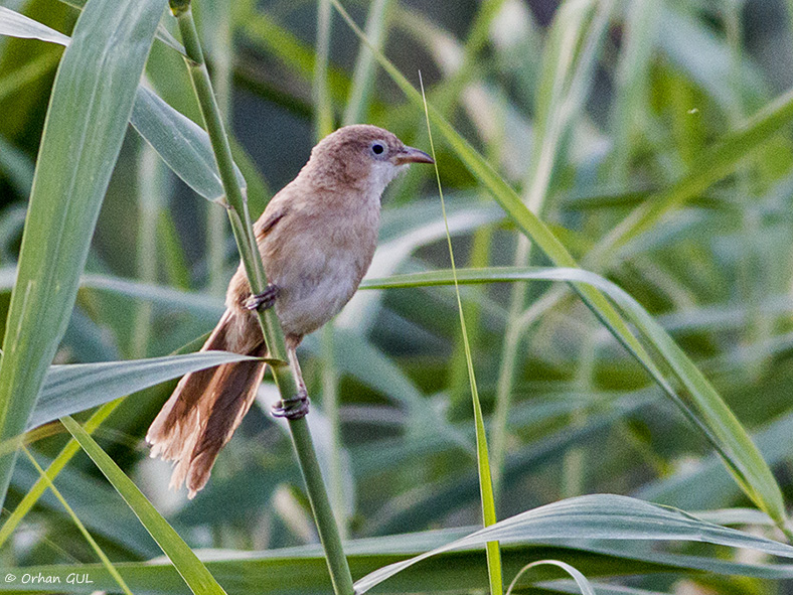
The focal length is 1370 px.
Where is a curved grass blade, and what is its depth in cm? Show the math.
Pixel: (675, 359)
Edge pixels: (367, 280), (783, 505)
Apparent size = √((783 - 367)² + (505 - 280)²) = 473 px
Real size ≈ 17.9 cm
Distance from the camera = focal length × real size / apparent size = 1370 × 17.9 / 473 = 51.8 cm
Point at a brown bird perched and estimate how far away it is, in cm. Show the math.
Pixel: (298, 287)
Edge pixels: (171, 486), (383, 131)
Apparent size = √((383 - 171)² + (486 - 131)²) = 413 px
Real size ≈ 15.3 cm
Distance from the camera = focal length × real size / apparent size = 1370 × 15.3 / 413 = 50.8 cm
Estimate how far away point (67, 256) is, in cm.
37.1
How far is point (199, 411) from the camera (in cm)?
44.7
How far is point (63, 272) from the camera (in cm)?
37.0
